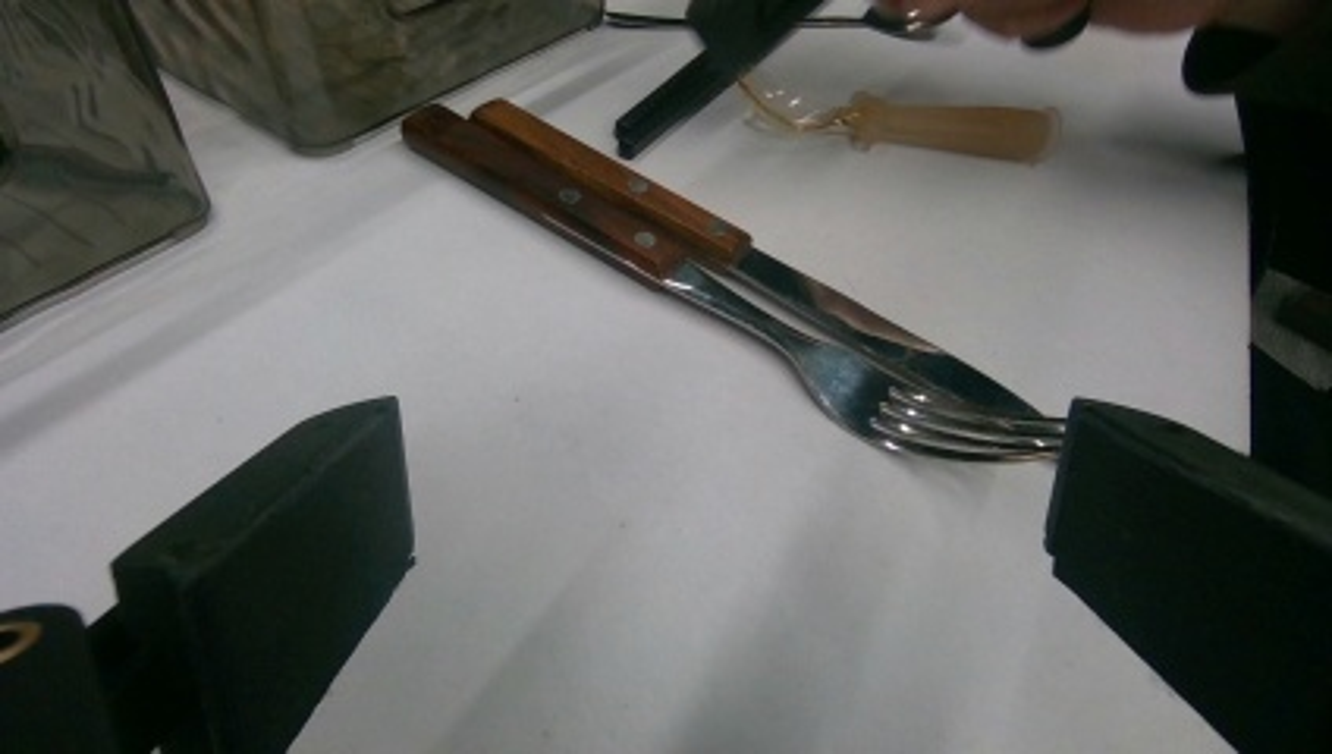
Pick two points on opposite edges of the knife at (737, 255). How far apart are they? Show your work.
True size: about 17.8 cm
Opposite edges: (482, 104), (1003, 414)
Size in the image = sqrt((1003 - 482)^2 + (414 - 104)^2) = 606 px
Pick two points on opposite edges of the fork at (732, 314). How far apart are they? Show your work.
True size: about 19.1 cm
Opposite edges: (407, 140), (1002, 460)
Size in the image = sqrt((1002 - 407)^2 + (460 - 140)^2) = 676 px
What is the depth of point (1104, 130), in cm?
29.7
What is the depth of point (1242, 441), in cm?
18.8
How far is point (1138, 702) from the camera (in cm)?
13.6
